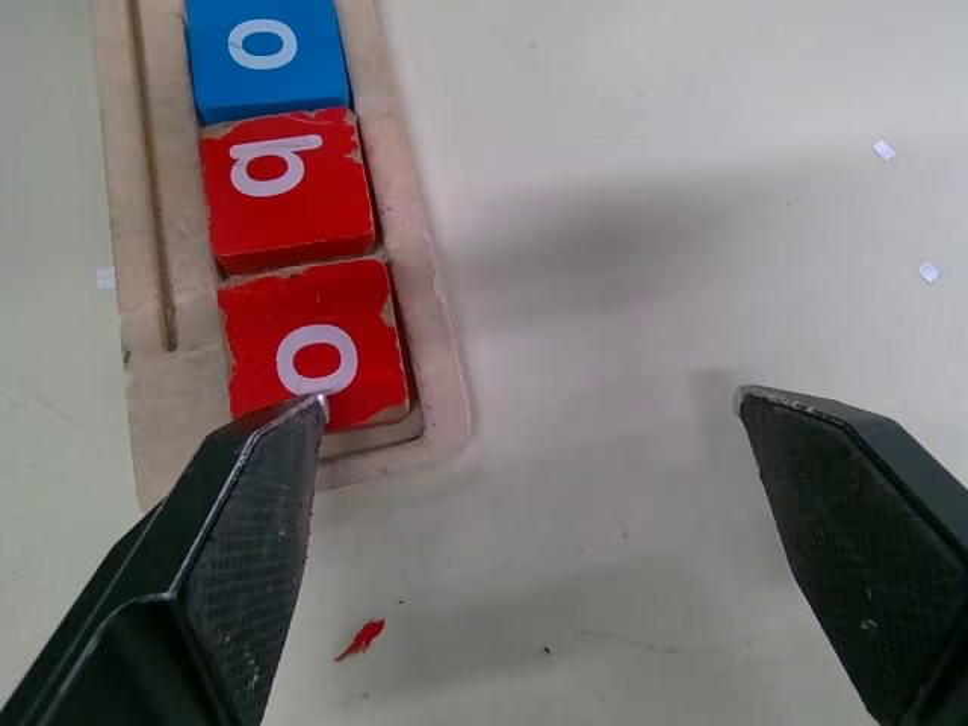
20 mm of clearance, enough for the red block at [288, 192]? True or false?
false
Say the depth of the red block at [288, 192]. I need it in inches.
approx. 4.7 in
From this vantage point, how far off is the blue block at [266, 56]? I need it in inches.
approx. 5.0 in
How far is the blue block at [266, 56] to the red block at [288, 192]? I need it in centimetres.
approx. 3.4 cm
